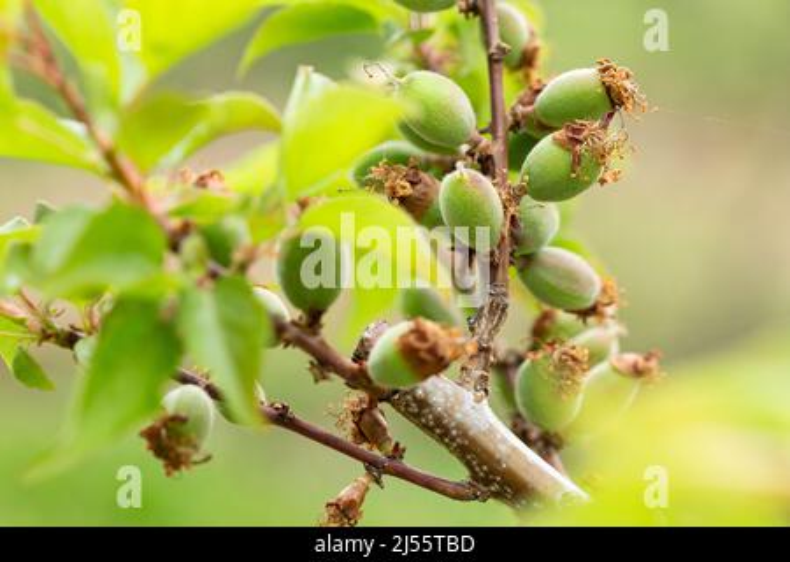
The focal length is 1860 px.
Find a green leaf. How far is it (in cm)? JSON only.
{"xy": [118, 381], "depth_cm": 34.5}
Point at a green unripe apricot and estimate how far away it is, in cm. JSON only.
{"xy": [311, 269], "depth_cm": 39.1}
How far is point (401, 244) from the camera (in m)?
0.38
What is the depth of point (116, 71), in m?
0.35
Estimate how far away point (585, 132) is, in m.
0.45
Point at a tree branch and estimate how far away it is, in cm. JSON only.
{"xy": [348, 446], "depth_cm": 42.7}
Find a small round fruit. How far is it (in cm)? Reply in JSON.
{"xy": [413, 353], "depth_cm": 38.4}
